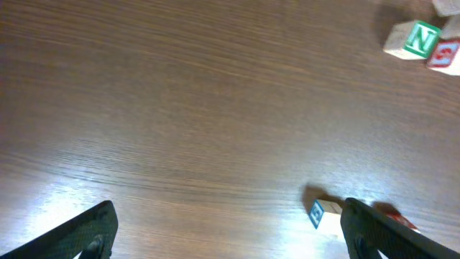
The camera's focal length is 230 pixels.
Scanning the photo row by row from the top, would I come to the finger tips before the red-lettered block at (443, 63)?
No.
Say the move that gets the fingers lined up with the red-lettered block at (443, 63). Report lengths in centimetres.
Needs 23.2 cm right and 2.6 cm up to point at the red-lettered block at (443, 63).
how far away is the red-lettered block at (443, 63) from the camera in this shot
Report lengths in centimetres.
About 25.3 cm.
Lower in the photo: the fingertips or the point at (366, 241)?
The point at (366, 241) is lower in the photo.
